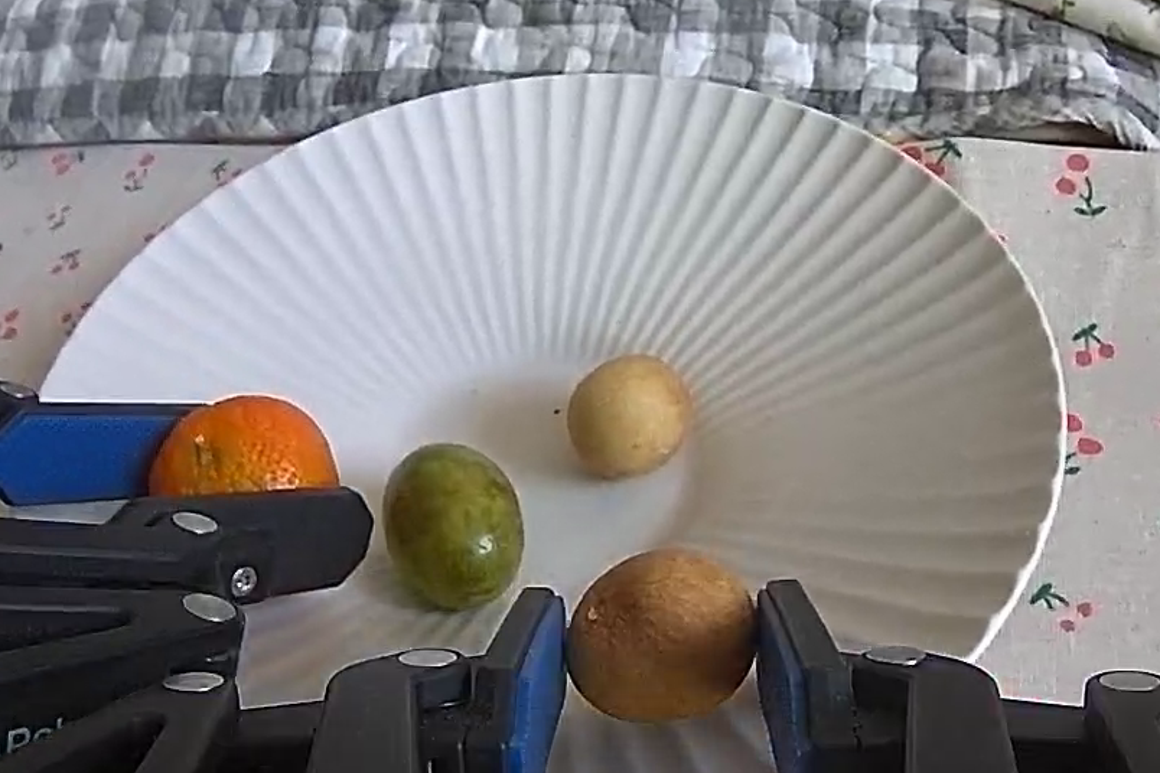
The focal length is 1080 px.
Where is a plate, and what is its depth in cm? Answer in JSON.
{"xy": [427, 270], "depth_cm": 27.2}
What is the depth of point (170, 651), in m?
0.119
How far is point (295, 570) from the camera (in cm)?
17.4
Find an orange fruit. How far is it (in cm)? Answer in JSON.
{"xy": [243, 446], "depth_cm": 18.7}
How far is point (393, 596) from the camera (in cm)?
21.1
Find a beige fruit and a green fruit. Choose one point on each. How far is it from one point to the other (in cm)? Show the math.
Beige fruit: at (660, 633), depth ≈ 13.0 cm
Green fruit: at (450, 511), depth ≈ 20.3 cm
Gap in the image plane ≈ 4.1 cm
Depth gap = 20.3 - 13.0 = 7.3 cm
Total distance = √(gap in the image plane² + depth gap²) = √(4.1² + 7.3²) = 8.4 cm
